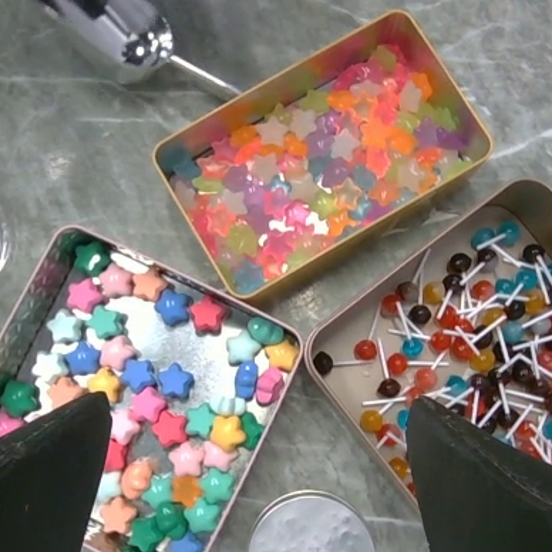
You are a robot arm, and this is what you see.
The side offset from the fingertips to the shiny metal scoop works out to 9.4 cm left.
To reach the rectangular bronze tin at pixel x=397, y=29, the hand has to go right.
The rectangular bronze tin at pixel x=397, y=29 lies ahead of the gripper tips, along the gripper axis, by 31.3 cm.
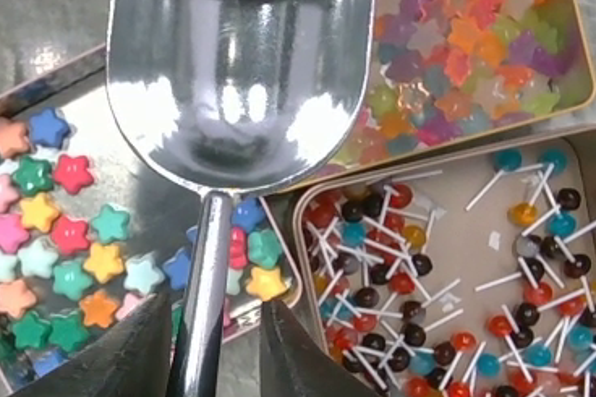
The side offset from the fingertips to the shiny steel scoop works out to 0.5 cm right.
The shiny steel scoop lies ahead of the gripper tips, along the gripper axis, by 3.7 cm.
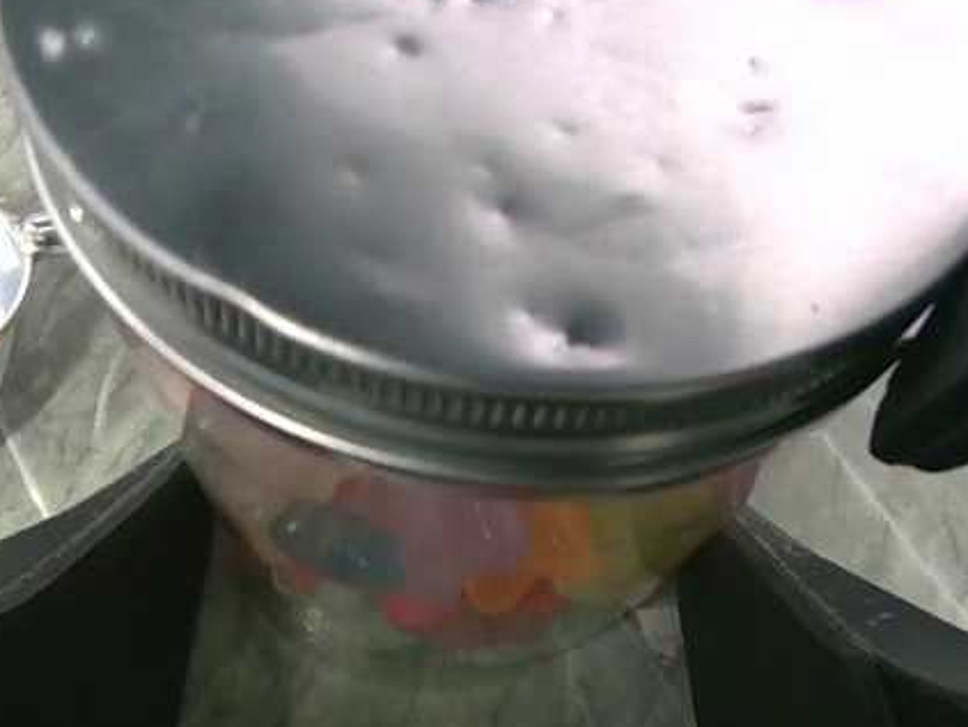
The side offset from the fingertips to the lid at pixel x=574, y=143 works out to 1.3 cm right.
